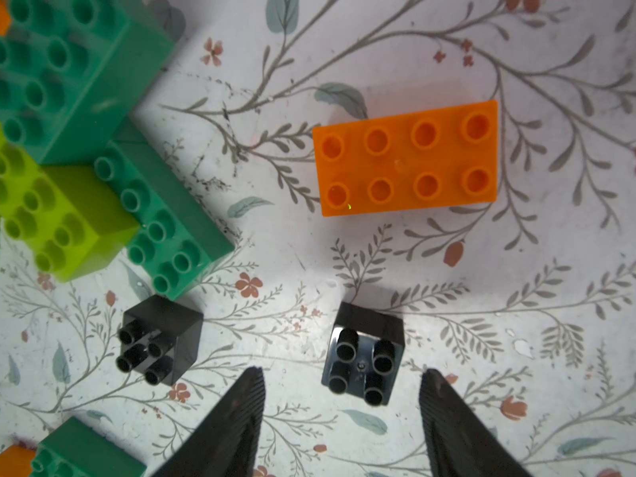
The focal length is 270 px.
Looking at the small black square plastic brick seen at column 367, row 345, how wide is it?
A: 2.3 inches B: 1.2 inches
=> B
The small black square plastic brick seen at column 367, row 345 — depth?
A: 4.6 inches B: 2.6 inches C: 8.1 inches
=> A
